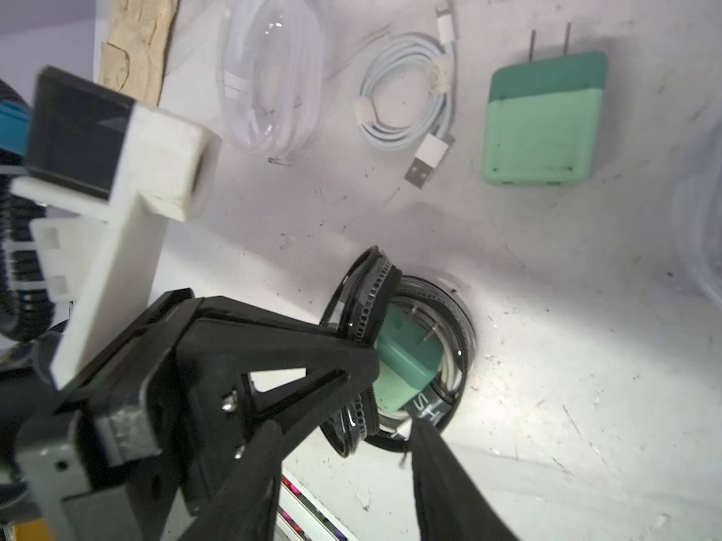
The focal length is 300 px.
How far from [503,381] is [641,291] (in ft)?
0.24

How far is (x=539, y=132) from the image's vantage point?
129 millimetres

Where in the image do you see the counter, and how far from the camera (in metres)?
(571,327), 0.153 metres

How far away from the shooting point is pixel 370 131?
0.19 meters

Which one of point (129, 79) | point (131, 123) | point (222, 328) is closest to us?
point (131, 123)

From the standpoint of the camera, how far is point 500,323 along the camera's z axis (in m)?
0.17

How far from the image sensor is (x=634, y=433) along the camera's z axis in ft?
0.48

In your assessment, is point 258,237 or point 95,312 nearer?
point 95,312

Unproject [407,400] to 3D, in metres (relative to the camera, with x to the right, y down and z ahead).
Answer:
(0.025, 0.066, 0.169)

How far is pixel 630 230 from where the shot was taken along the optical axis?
140mm

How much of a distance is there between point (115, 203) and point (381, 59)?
0.540 feet

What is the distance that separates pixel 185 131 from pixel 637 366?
200mm

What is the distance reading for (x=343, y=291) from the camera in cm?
14.1

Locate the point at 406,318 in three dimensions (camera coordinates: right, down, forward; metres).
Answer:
(0.024, 0.024, 0.169)

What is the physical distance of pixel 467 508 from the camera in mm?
64

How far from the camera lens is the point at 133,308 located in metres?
0.11

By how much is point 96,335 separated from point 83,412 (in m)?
0.03

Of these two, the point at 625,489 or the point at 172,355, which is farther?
the point at 625,489
